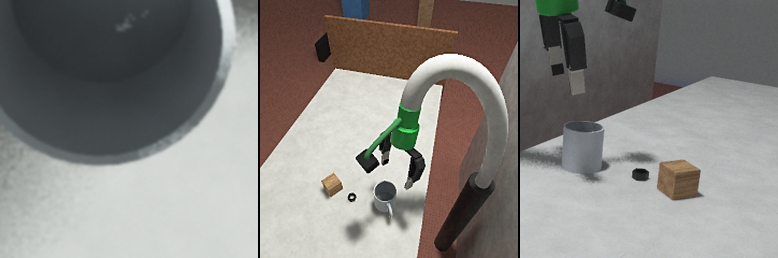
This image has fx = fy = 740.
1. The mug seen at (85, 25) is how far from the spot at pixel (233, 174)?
8.2 cm
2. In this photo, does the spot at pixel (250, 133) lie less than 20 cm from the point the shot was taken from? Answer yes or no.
No
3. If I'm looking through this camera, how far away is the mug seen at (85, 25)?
26.7 cm
